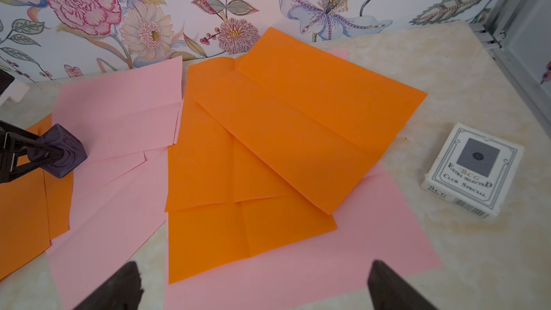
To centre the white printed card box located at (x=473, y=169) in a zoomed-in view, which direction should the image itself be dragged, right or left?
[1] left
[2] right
[1] left
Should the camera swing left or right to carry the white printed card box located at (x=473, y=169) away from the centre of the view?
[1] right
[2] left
[2] left
